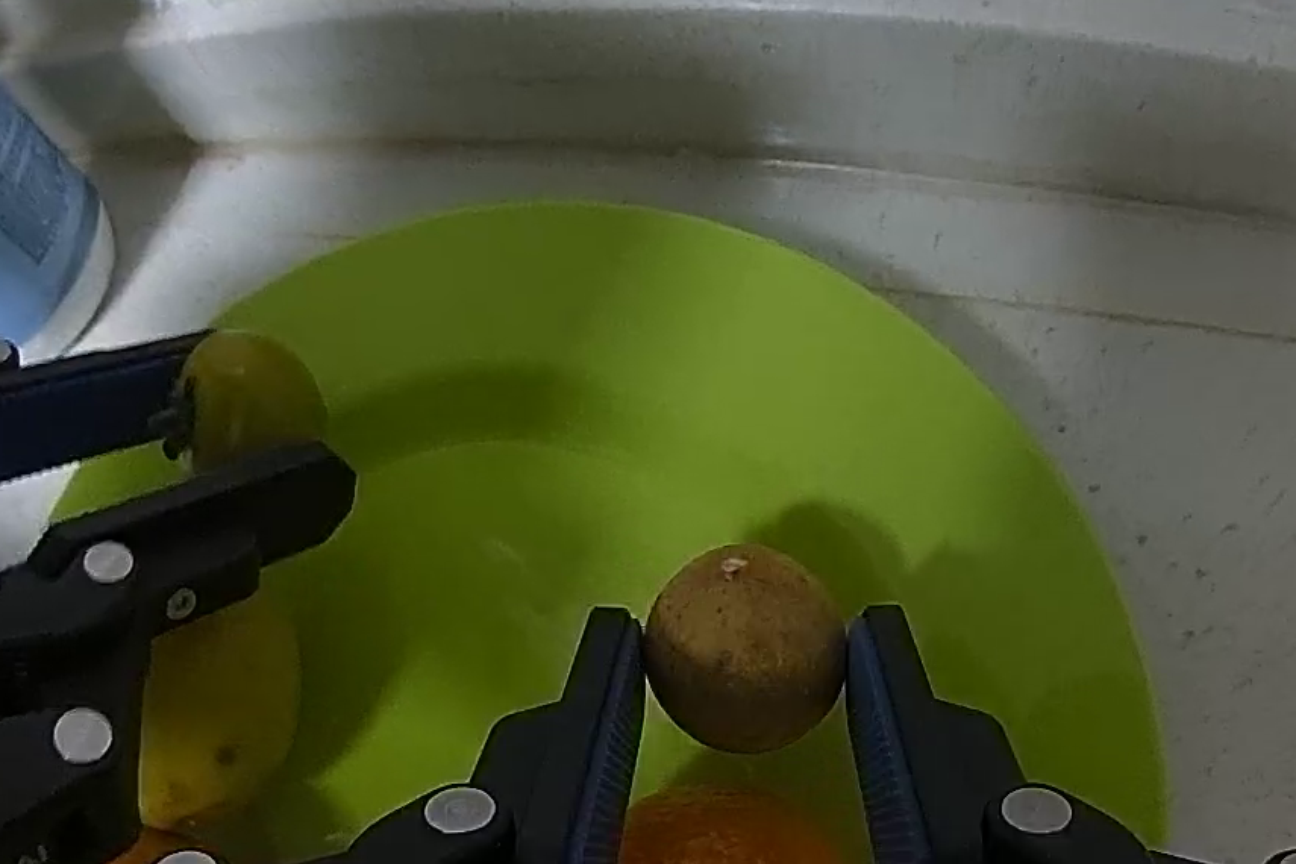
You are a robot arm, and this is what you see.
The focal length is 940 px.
If someone said the brown fruit at [743, 628] is to the right of the yellow-green fruit at [220, 698] in this photo, would they be wrong?
no
If the left half of the photo were blacked out, could you still see the yellow-green fruit at [220, 698]?
no
